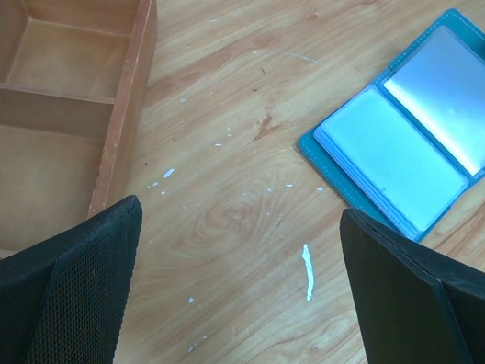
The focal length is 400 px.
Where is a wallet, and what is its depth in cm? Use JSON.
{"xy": [451, 111], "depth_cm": 27.0}
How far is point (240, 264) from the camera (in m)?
0.239
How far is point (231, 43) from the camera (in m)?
0.298
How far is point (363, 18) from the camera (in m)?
0.330
